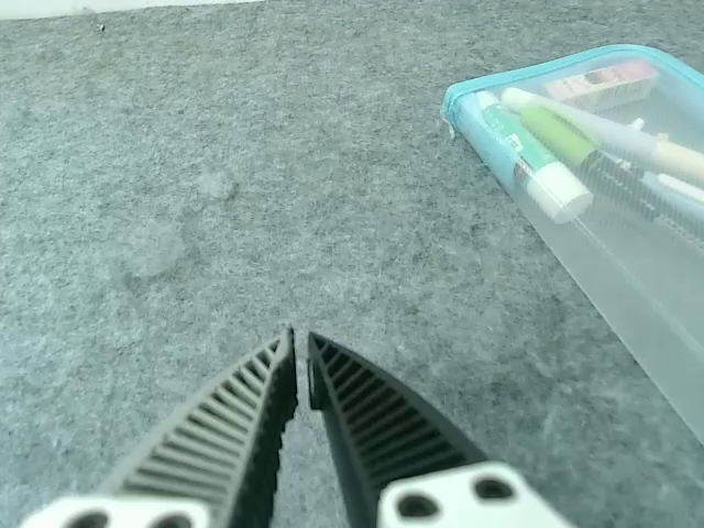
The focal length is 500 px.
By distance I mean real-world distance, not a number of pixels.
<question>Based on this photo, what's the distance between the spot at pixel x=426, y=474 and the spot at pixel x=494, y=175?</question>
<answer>6.6 inches</answer>
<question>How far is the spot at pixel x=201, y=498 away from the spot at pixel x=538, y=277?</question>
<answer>6.2 inches</answer>
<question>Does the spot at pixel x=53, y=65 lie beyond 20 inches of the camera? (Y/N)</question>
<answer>N</answer>
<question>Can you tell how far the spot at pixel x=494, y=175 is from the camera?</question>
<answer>8.8 inches</answer>
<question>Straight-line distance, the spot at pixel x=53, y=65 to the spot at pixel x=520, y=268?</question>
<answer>11.6 inches</answer>
